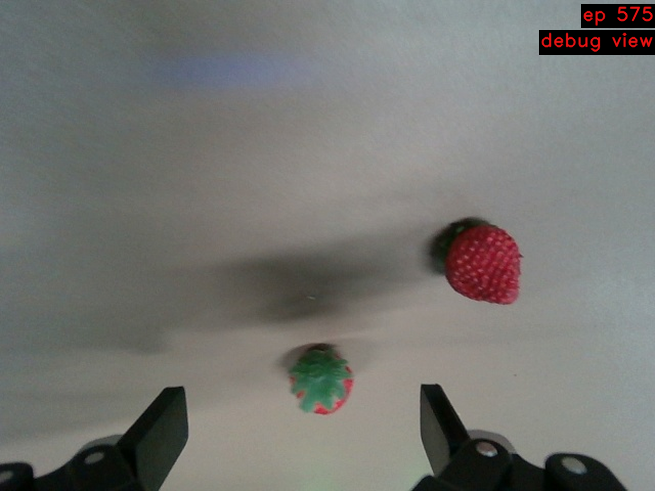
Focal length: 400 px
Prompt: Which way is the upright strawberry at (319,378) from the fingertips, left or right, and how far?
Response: right 0.6 centimetres

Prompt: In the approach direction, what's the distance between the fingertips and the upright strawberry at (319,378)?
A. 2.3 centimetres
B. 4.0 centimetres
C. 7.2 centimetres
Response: A. 2.3 centimetres

